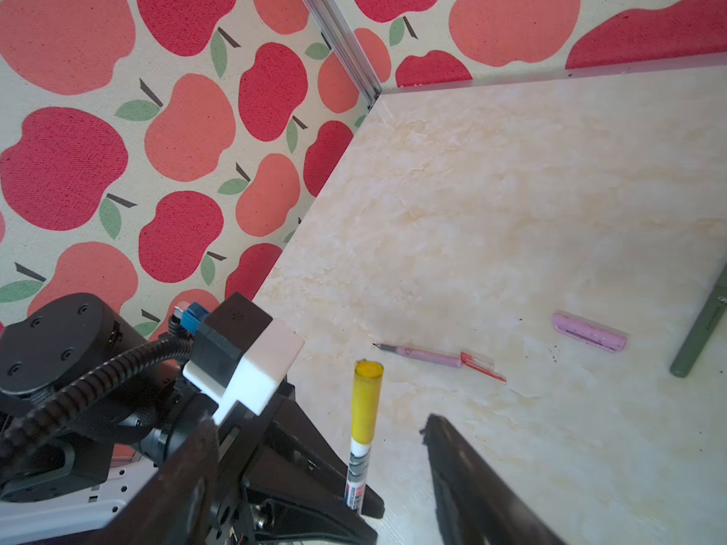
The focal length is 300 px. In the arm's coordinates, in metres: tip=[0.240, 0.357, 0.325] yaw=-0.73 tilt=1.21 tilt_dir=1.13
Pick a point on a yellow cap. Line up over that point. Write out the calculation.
Yellow cap: at (367, 405)
Where the gripper would land: (514, 478)
Offset right in the picture ≈ -0.002 m
Offset up in the picture ≈ 0.014 m
Picture right, in the arm's axes = (cos(yaw), sin(yaw)) = (cos(-0.73), sin(-0.73)) = (0.745, -0.667)
Picture up, in the arm's axes = (-sin(yaw), cos(yaw)) = (0.667, 0.745)
Move = offset right × picture right + offset up × picture up = -0.002 × (0.745, -0.667) + 0.014 × (0.667, 0.745) = (0.008, 0.012) m
Goal = tip + move = (0.240, 0.357) + (0.008, 0.012) = (0.248, 0.369) m
Distance to move = √(0.008² + 0.012²) = 0.014 m
Already lined up (within 0.02 m)? 0.014 < 0.02, so yes
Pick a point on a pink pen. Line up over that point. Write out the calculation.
Pink pen: at (429, 354)
Where the gripper would land: (514, 478)
Offset right in the picture ≈ -0.053 m
Offset up in the picture ≈ 0.125 m
Picture right, in the arm's axes = (cos(yaw), sin(yaw)) = (cos(-0.73), sin(-0.73)) = (0.745, -0.667)
Picture up, in the arm's axes = (-sin(yaw), cos(yaw)) = (0.667, 0.745)
Move = offset right × picture right + offset up × picture up = -0.053 × (0.745, -0.667) + 0.125 × (0.667, 0.745) = (0.044, 0.128) m
Goal = tip + move = (0.240, 0.357) + (0.044, 0.128) = (0.284, 0.485) m
Distance to move = √(0.044² + 0.128²) = 0.135 m
Already lined up (within 0.02 m)? 0.135 ≥ 0.02, so no
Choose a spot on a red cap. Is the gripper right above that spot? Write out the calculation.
Red cap: at (483, 366)
Where the gripper would land: (514, 478)
Offset right in the picture ≈ 0.003 m
Offset up in the picture ≈ 0.101 m
Picture right, in the arm's axes = (cos(yaw), sin(yaw)) = (cos(-0.73), sin(-0.73)) = (0.745, -0.667)
Picture up, in the arm's axes = (-sin(yaw), cos(yaw)) = (0.667, 0.745)
Move = offset right × picture right + offset up × picture up = 0.003 × (0.745, -0.667) + 0.101 × (0.667, 0.745) = (0.070, 0.073) m
Goal = tip + move = (0.240, 0.357) + (0.070, 0.073) = (0.310, 0.430) m
Distance to move = √(0.070² + 0.073²) = 0.101 m
Lined up (within 0.02 m)? 0.101 ≥ 0.02, so no
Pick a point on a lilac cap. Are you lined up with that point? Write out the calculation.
Lilac cap: at (589, 330)
Where the gripper would land: (514, 478)
Offset right in the picture ≈ 0.108 m
Offset up in the picture ≈ 0.109 m
Picture right, in the arm's axes = (cos(yaw), sin(yaw)) = (cos(-0.73), sin(-0.73)) = (0.745, -0.667)
Picture up, in the arm's axes = (-sin(yaw), cos(yaw)) = (0.667, 0.745)
Move = offset right × picture right + offset up × picture up = 0.108 × (0.745, -0.667) + 0.109 × (0.667, 0.745) = (0.153, 0.009) m
Goal = tip + move = (0.240, 0.357) + (0.153, 0.009) = (0.393, 0.366) m
Distance to move = √(0.153² + 0.009²) = 0.153 m
Lined up (within 0.02 m)? 0.153 ≥ 0.02, so no
